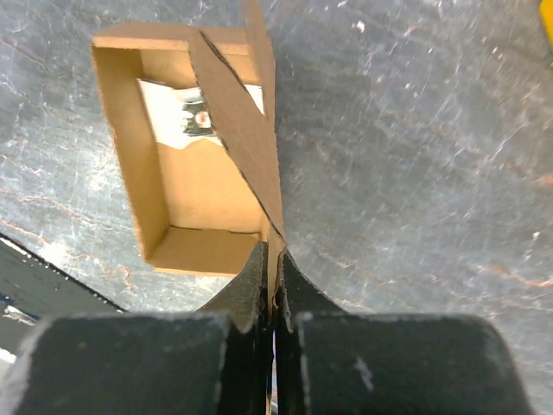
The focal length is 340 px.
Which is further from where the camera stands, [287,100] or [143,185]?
[287,100]

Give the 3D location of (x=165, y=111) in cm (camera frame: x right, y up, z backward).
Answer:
(-7.8, 6.9, -23.9)

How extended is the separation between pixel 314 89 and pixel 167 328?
0.28 metres

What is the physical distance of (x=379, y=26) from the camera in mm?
277

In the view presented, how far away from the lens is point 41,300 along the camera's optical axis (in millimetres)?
342

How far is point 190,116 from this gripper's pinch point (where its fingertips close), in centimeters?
13.7

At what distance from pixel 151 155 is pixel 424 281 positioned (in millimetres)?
290

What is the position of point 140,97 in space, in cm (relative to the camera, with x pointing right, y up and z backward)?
(-9.3, 7.6, -23.1)

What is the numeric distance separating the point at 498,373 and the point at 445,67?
31.7 cm

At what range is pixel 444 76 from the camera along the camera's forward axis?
0.950ft

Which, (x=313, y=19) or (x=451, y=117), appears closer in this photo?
(x=313, y=19)

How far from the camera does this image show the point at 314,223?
32.7 cm

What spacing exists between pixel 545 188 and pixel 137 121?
36.9 centimetres

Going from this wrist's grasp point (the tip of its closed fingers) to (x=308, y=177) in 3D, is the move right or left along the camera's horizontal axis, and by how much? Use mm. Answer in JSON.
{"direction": "right", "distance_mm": 33}

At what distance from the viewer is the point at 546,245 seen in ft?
1.11

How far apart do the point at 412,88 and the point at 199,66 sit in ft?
0.88

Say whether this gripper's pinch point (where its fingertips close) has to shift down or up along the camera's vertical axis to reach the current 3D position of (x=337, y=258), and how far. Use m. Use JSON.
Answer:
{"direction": "down", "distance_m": 0.032}

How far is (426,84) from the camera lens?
0.955 feet

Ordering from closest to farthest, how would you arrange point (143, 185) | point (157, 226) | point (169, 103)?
point (169, 103), point (143, 185), point (157, 226)

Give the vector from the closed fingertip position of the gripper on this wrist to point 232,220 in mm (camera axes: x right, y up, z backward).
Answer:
(-36, 7, -156)

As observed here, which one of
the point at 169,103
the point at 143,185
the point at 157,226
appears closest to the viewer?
the point at 169,103

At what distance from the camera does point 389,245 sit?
1.099 feet

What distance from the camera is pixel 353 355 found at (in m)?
0.03

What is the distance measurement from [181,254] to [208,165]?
82 mm

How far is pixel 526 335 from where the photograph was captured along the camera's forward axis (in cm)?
37.1

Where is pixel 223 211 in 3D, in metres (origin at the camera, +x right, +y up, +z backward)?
(-0.046, -0.003, -0.300)

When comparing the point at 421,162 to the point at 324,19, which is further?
the point at 421,162
